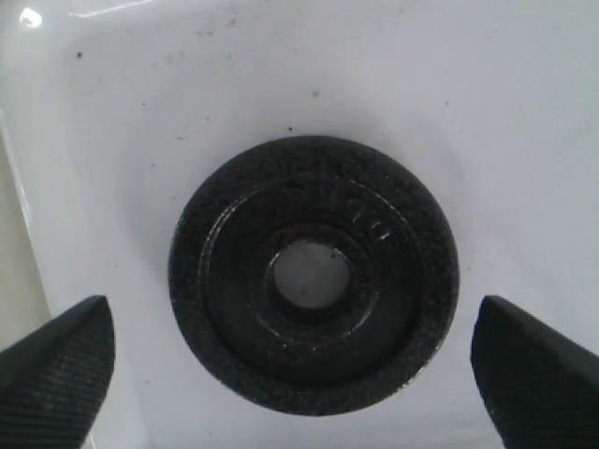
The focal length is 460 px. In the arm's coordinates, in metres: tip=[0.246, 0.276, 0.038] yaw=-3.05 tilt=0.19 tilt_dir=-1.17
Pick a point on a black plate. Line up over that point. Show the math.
Black plate: at (313, 275)
Spot straight below the gripper: (300, 281)
Error right in the image: about 0.003 m
Error up in the image: about 0.002 m
Image right, in the arm's axes = (cos(yaw), sin(yaw)) = (cos(-3.05), sin(-3.05)) = (-0.996, -0.091)
Image up, in the arm's axes = (-sin(yaw), cos(yaw)) = (0.091, -0.996)
Move = error right * image right + error up * image up = 0.003 * (-0.996, -0.091) + 0.002 * (0.091, -0.996) = (-0.003, -0.002) m
Target = tip + move = (0.246, 0.276) + (-0.003, -0.002) = (0.243, 0.274) m
Distance to move = sqrt((-0.003)^2 + (-0.002)^2) = 0.004 m
Lined up to begin with (within 0.02 m)? 0.004 < 0.02, so yes
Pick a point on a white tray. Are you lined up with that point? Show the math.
White tray: at (421, 75)
Spot straight below the gripper: (300, 281)
Error right in the image: about 0.035 m
Error up in the image: about 0.067 m
Image right, in the arm's axes = (cos(yaw), sin(yaw)) = (cos(-3.05), sin(-3.05)) = (-0.996, -0.091)
Image up, in the arm's axes = (-sin(yaw), cos(yaw)) = (0.091, -0.996)
Move = error right * image right + error up * image up = 0.035 * (-0.996, -0.091) + 0.067 * (0.091, -0.996) = (-0.029, -0.070) m
Target = tip + move = (0.246, 0.276) + (-0.029, -0.070) = (0.217, 0.206) m
Distance to move = sqrt((-0.029)^2 + (-0.070)^2) = 0.076 m
Lined up (within 0.02 m)? 0.076 >= 0.02, so no
